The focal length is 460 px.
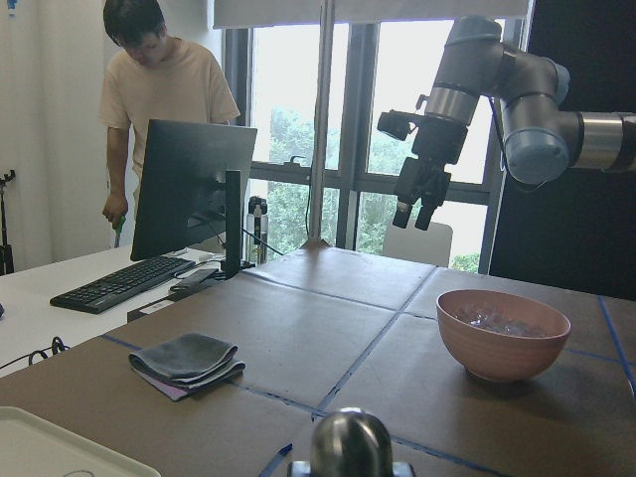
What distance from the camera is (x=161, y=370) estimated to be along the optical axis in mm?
645

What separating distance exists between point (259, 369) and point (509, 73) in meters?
0.560

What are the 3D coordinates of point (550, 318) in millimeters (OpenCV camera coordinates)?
(354, 118, 706)

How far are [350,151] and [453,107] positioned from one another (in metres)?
1.729

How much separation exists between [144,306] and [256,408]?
0.693 meters

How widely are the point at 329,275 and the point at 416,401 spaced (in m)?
0.495

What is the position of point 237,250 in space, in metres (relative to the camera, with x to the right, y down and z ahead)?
(-0.216, 0.026, 1.226)

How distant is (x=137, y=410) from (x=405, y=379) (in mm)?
375

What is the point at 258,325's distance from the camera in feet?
2.709

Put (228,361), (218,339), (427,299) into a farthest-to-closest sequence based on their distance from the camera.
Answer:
(427,299) → (218,339) → (228,361)

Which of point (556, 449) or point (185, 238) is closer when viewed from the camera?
point (556, 449)

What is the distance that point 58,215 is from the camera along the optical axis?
2.349 m

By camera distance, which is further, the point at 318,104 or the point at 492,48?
the point at 318,104

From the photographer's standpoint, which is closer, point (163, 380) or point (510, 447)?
point (510, 447)

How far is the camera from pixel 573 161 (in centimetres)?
64.5

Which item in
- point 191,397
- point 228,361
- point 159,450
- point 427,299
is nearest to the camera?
point 159,450

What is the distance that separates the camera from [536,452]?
21.45 inches

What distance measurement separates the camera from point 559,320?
0.686 m

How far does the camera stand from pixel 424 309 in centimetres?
94.1

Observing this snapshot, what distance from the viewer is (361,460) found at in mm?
167

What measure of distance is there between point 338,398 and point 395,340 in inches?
8.64

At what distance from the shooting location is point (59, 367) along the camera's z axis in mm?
664

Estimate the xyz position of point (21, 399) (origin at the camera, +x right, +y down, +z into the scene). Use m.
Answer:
(-0.376, 0.201, 0.581)
